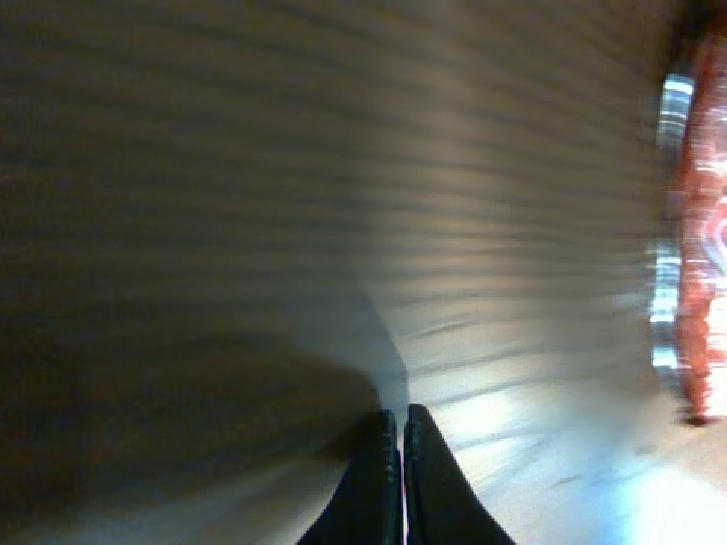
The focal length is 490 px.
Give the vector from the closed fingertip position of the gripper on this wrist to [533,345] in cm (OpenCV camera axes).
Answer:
(3.9, -1.5, 3.0)

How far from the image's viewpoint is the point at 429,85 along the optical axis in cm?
8.3

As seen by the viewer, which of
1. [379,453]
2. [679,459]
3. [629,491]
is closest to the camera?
[379,453]

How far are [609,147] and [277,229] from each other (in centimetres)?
9.8

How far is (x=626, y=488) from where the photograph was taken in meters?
0.20

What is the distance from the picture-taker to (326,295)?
80 mm

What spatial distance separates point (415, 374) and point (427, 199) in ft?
0.12

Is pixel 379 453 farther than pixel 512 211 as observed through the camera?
No

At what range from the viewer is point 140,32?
55mm

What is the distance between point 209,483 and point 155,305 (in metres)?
0.03

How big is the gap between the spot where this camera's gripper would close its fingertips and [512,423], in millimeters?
48

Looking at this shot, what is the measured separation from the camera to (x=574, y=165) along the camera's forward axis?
0.386 feet

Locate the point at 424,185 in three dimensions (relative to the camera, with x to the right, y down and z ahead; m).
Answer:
(0.011, -0.016, 0.088)

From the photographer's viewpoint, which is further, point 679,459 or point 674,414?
point 679,459

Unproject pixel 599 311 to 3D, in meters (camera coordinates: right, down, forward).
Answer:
(0.071, 0.012, 0.145)

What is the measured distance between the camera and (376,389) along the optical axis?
92mm

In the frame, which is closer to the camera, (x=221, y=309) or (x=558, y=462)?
(x=221, y=309)

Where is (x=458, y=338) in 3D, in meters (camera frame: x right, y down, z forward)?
(0.020, 0.014, 0.104)

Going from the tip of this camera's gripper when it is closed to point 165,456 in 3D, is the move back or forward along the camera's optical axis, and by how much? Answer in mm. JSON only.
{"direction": "back", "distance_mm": 26}

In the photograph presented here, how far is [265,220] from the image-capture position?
0.07 m

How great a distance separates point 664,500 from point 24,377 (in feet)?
0.95

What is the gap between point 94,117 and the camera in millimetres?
55

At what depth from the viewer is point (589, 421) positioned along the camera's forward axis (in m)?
0.16

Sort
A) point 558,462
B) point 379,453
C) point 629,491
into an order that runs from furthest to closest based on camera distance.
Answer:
1. point 629,491
2. point 558,462
3. point 379,453

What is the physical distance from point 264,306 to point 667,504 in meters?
0.28

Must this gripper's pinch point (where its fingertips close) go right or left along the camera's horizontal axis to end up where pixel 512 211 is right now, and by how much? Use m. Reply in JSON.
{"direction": "right", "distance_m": 0.028}

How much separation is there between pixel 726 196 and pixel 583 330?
68 millimetres
